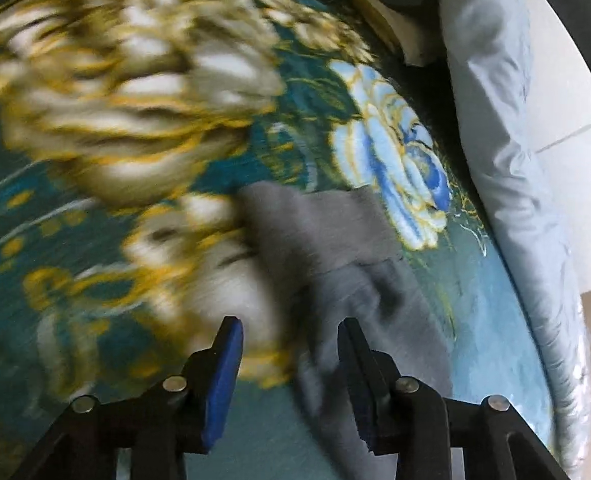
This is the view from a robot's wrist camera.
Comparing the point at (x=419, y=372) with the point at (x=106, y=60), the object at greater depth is the point at (x=419, y=372).
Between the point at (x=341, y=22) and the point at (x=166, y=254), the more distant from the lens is the point at (x=341, y=22).
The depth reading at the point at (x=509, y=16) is 0.23 m.
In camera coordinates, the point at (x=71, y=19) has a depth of 0.11 m.
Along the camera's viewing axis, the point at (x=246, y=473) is 0.11 m out.
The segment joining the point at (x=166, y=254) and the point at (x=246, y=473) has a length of 0.11 m.
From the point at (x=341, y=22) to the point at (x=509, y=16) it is 0.21 m.
